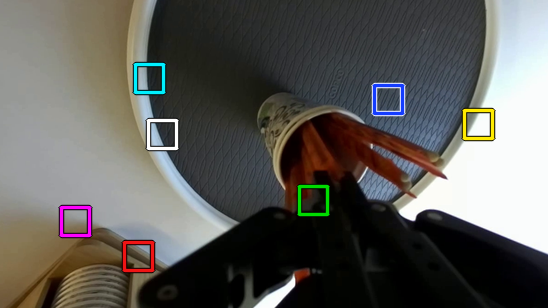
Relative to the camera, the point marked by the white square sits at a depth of 14.3 inches.
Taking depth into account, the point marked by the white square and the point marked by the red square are 6.5 inches apart.
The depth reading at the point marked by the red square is 16.4 inches.
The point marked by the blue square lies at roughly 16.9 inches from the camera.
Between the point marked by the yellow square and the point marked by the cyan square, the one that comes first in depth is the point marked by the cyan square.
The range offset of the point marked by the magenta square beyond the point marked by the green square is 9.6 inches.
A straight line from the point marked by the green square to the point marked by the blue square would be 12.7 inches long.
